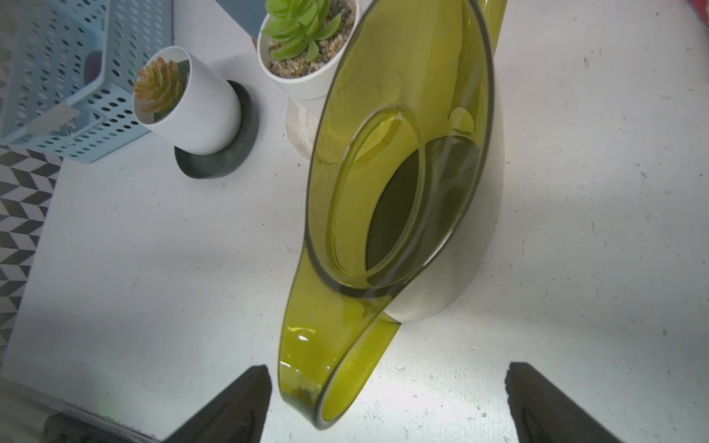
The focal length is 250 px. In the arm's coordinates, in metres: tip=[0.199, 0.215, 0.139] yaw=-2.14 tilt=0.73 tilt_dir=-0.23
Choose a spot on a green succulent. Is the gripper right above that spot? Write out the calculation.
Green succulent: pixel (296, 26)
Spot straight below the gripper: (421, 326)
Gap right in the picture: about -0.076 m
Gap up in the picture: about 0.209 m
Picture right, in the arm's axes = (cos(yaw), sin(yaw)) = (cos(-2.14), sin(-2.14)) = (-0.539, -0.842)
Picture up, in the arm's axes = (-sin(yaw), cos(yaw)) = (0.842, -0.539)
Move = gap right * picture right + gap up * picture up = -0.076 * (-0.539, -0.842) + 0.209 * (0.842, -0.539) = (0.217, -0.049) m
Target = tip + move = (0.199, 0.215) + (0.217, -0.049) = (0.416, 0.166) m
Distance to move = sqrt(0.217^2 + (-0.049)^2) = 0.222 m
Lined up (within 0.02 m)? 0.222 >= 0.02, so no
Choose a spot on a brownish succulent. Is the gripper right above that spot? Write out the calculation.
Brownish succulent: pixel (158, 88)
Spot straight below the gripper: (421, 326)
Gap right in the picture: about -0.269 m
Gap up in the picture: about 0.228 m
Picture right, in the arm's axes = (cos(yaw), sin(yaw)) = (cos(-2.14), sin(-2.14)) = (-0.539, -0.842)
Picture up, in the arm's axes = (-sin(yaw), cos(yaw)) = (0.842, -0.539)
Move = gap right * picture right + gap up * picture up = -0.269 * (-0.539, -0.842) + 0.228 * (0.842, -0.539) = (0.337, 0.104) m
Target = tip + move = (0.199, 0.215) + (0.337, 0.104) = (0.536, 0.319) m
Distance to move = sqrt(0.337^2 + 0.104^2) = 0.353 m
Lined up (within 0.02 m)? 0.353 >= 0.02, so no
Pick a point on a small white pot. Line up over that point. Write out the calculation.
Small white pot: pixel (200, 125)
Spot straight below the gripper: (421, 326)
Gap right in the picture: about -0.241 m
Gap up in the picture: about 0.201 m
Picture right, in the arm's axes = (cos(yaw), sin(yaw)) = (cos(-2.14), sin(-2.14)) = (-0.539, -0.842)
Picture up, in the arm's axes = (-sin(yaw), cos(yaw)) = (0.842, -0.539)
Move = gap right * picture right + gap up * picture up = -0.241 * (-0.539, -0.842) + 0.201 * (0.842, -0.539) = (0.299, 0.095) m
Target = tip + move = (0.199, 0.215) + (0.299, 0.095) = (0.498, 0.310) m
Distance to move = sqrt(0.299^2 + 0.095^2) = 0.314 m
Lined up before the move (within 0.02 m)? 0.314 >= 0.02, so no
